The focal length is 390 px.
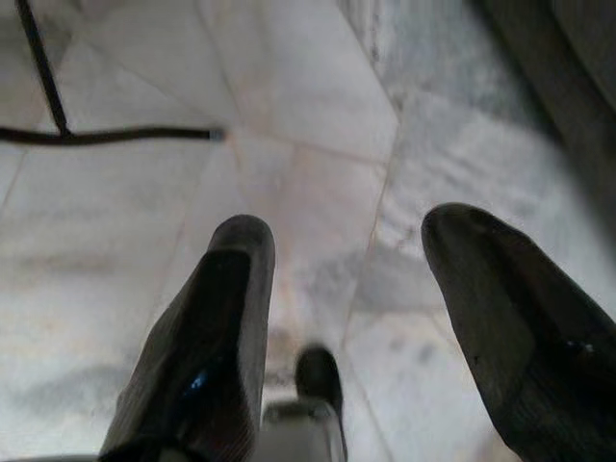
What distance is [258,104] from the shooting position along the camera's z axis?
70.5 centimetres

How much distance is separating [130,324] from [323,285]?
1.077 ft

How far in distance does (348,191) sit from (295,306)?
215 mm

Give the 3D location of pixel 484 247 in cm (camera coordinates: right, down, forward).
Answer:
(3.5, 0.4, 7.6)

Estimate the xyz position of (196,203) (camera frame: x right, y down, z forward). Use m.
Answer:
(-0.193, -0.043, 0.670)

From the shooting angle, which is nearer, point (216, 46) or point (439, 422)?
point (439, 422)

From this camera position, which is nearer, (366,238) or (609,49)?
(609,49)

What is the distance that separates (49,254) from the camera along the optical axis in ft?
2.19

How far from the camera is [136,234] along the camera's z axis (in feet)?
2.18

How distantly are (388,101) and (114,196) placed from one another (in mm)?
516

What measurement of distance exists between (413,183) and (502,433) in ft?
2.06

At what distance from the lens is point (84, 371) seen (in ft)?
2.08

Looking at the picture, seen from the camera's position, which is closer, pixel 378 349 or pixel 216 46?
pixel 378 349

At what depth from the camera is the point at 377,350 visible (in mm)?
625

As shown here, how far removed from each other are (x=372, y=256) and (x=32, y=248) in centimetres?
58.8

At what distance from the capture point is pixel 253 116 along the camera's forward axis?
699 millimetres

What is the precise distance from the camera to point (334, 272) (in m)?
0.65

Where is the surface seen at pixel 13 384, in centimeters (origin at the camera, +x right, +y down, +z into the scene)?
(-48.6, 25.8, 63.8)

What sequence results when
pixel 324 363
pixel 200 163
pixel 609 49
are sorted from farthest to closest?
pixel 200 163, pixel 324 363, pixel 609 49

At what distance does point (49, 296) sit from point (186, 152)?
33.8 centimetres

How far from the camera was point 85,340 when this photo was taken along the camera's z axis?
64.2 cm

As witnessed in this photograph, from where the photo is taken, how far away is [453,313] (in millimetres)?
88

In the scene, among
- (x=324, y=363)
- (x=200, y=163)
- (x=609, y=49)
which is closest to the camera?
(x=609, y=49)
